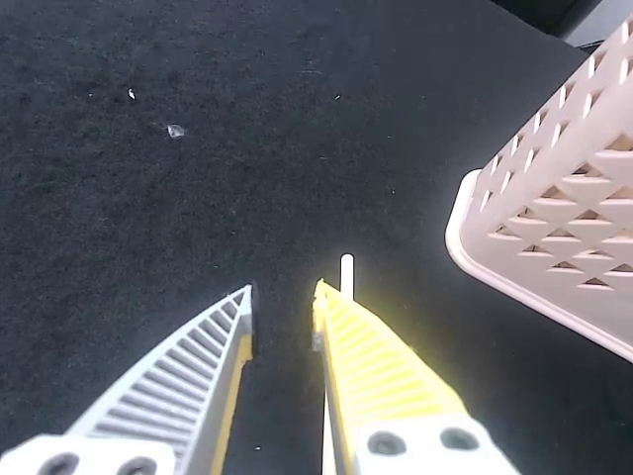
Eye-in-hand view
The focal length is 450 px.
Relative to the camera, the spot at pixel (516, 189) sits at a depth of 19.0 centimeters.
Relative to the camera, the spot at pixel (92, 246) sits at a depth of 18.9 centimeters.
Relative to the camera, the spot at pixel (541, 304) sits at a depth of 22.3 centimeters.
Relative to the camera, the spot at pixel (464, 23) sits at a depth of 33.1 centimeters.
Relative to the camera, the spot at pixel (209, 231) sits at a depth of 20.5 centimeters.
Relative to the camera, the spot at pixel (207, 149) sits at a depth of 22.5 centimeters.
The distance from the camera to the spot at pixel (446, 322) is 21.3 centimeters.
